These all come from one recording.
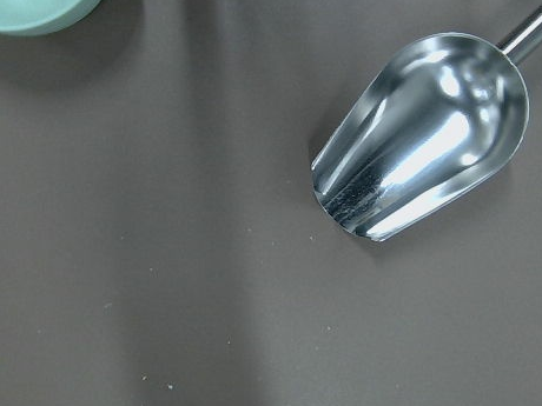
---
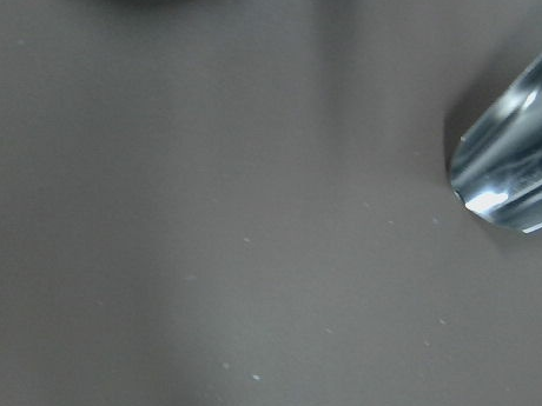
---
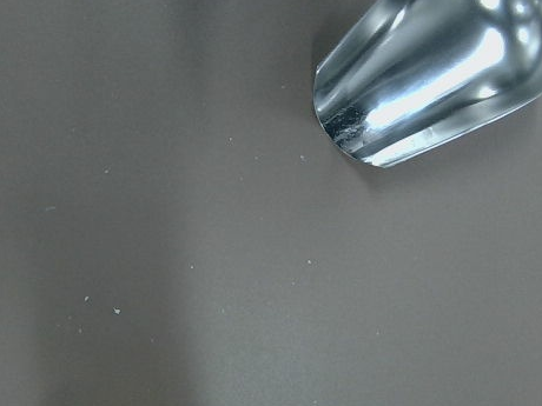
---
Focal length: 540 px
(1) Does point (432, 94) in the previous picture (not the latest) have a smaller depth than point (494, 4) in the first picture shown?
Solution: Yes.
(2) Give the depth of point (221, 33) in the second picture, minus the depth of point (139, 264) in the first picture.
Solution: -7.2 centimetres.
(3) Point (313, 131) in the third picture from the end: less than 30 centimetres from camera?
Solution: No.
